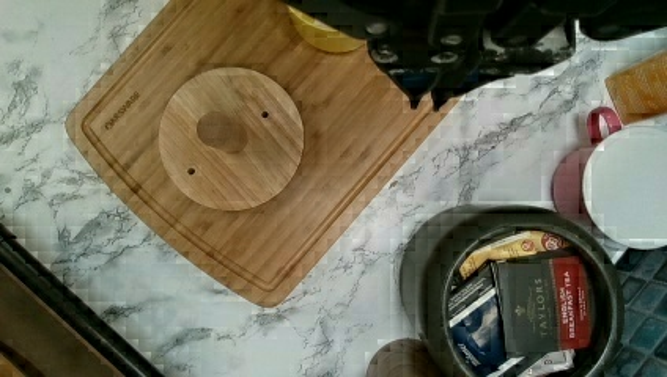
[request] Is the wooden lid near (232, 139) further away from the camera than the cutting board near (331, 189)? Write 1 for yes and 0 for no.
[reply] 0
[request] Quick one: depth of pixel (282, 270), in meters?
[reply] 0.499
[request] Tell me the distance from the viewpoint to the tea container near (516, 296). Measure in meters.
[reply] 0.391
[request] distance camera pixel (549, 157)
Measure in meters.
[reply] 0.526
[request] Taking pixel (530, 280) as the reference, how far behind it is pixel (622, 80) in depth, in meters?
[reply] 0.119
